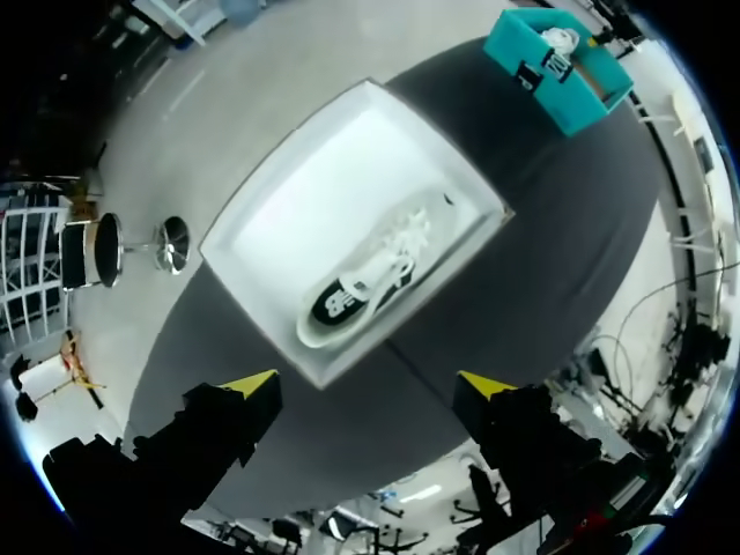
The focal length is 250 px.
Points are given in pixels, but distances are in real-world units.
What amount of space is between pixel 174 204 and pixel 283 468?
1.617 m

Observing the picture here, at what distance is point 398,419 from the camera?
448 mm

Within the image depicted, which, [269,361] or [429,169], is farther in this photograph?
[269,361]

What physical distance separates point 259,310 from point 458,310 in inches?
13.11

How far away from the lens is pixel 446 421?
1.464ft

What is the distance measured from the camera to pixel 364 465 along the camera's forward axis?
0.474 m

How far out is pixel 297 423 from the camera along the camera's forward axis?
461 millimetres

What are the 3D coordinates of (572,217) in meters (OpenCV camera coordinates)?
(0.433, -0.139, 0.372)

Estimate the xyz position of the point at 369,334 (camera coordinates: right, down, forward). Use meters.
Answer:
(0.000, 0.074, 0.349)

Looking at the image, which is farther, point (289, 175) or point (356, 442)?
point (356, 442)

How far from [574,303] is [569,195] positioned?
0.235m

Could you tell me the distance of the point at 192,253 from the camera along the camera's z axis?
47.46 inches

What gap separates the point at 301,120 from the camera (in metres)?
1.036

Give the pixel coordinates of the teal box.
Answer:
[555,69]

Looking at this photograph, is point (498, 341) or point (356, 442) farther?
point (356, 442)

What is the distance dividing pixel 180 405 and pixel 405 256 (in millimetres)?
726

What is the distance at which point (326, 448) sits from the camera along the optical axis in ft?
1.538

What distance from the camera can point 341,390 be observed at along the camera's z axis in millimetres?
441
